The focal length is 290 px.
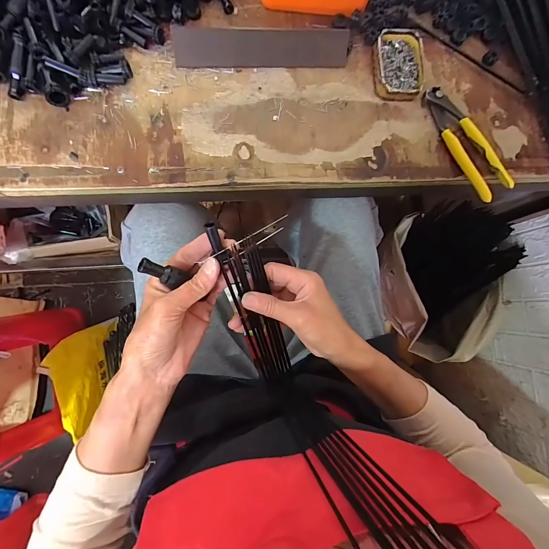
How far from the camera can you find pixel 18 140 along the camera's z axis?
0.329 m

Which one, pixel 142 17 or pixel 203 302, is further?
pixel 142 17

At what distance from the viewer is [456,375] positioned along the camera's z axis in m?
0.842

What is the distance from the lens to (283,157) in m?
0.364

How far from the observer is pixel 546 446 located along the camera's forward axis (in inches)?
24.20

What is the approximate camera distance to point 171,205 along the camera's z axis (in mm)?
391

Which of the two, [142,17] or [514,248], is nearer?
[142,17]

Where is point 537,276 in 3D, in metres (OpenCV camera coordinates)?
(0.558, 0.005, 0.615)

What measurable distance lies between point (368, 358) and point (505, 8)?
1.667 ft

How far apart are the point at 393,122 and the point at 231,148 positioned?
217 millimetres

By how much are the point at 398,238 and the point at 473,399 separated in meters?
0.503

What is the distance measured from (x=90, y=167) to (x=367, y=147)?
1.113 feet

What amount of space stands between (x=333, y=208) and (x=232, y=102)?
19.1 cm

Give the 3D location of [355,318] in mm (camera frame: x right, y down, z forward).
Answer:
(121, 65, 432)

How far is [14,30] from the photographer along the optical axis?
0.321 metres

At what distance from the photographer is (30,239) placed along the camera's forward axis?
80.0cm

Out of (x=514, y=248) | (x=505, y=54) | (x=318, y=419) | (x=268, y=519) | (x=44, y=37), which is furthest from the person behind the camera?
(x=514, y=248)

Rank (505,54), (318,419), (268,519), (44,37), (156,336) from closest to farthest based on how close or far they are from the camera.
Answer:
(268,519)
(156,336)
(318,419)
(44,37)
(505,54)

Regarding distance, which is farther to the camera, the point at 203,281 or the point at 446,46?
the point at 446,46

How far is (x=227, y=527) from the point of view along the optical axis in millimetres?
198

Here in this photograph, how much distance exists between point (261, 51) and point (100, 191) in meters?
0.265

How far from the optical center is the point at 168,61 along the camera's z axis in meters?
0.361

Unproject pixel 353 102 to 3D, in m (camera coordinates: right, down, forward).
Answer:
(0.104, -0.229, 0.384)
